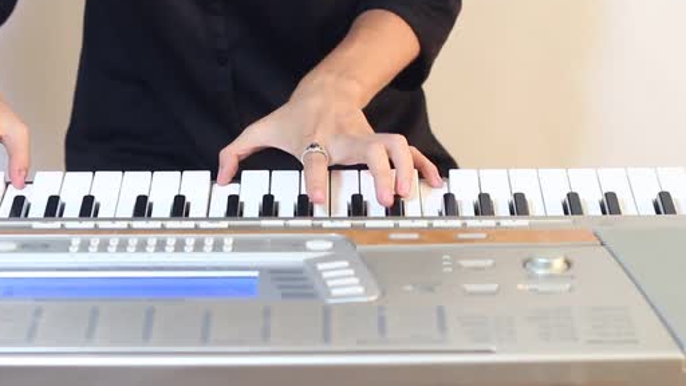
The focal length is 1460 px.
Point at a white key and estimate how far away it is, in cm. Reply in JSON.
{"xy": [645, 189], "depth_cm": 116.6}
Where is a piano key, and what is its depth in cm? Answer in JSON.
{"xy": [253, 190], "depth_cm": 117.1}
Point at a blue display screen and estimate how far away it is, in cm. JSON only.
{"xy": [110, 286], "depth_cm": 105.1}
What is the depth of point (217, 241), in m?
1.09
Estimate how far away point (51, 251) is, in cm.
108.7
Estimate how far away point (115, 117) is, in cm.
159.1
